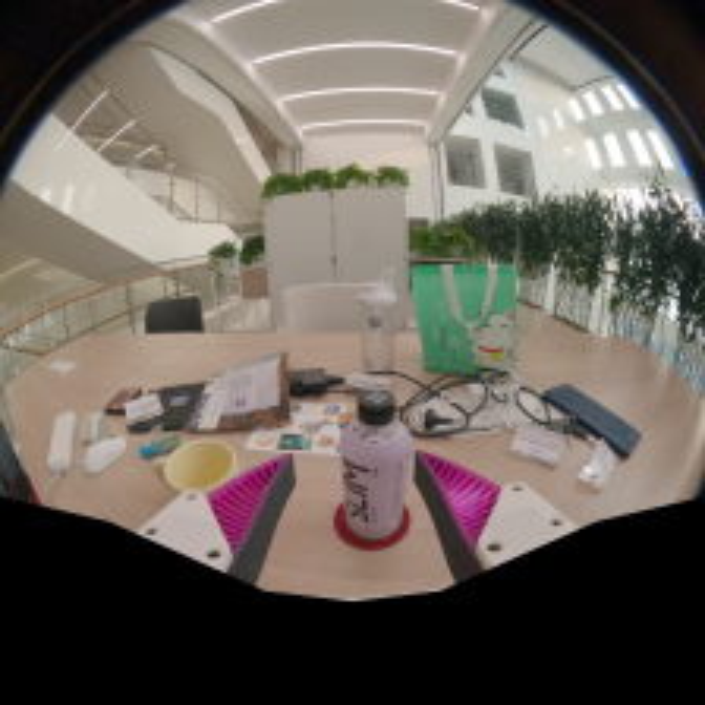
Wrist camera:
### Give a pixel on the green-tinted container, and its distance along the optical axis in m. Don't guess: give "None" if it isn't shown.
(467, 306), 0.566m

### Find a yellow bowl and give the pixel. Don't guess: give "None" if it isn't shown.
(199, 467)

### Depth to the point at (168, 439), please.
Estimated at 0.376m.

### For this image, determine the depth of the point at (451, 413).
Its depth is about 0.470m.

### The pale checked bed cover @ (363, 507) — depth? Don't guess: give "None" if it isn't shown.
None

